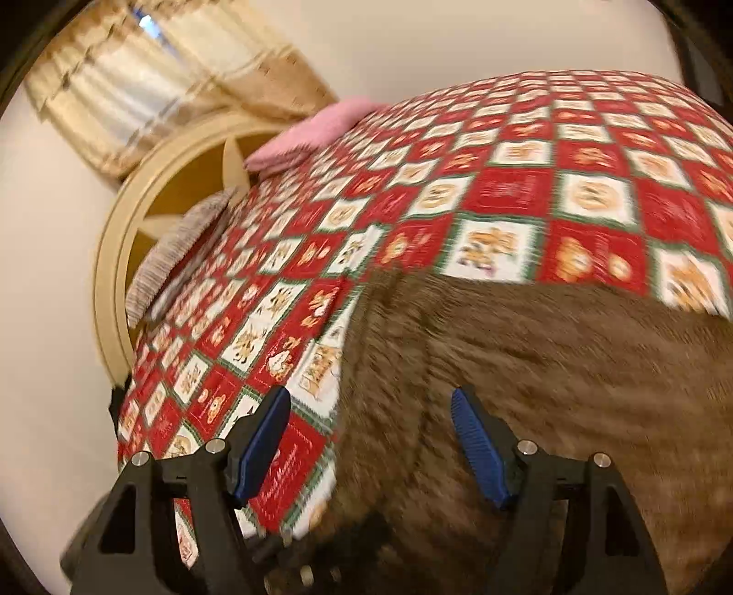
distance from camera to the surface at <354, 368> ... 198 mm
closest to lens, the surface at <374, 87> or the surface at <163, 223> ... The surface at <163, 223>
range the surface at <163, 223> to the surface at <354, 368> ... 1335 mm
more remote of the surface at <380, 317> and the surface at <398, 200> ... The surface at <398, 200>
measured depth of the surface at <453, 479> ... 123 mm
depth to the surface at <566, 297> ... 148 mm
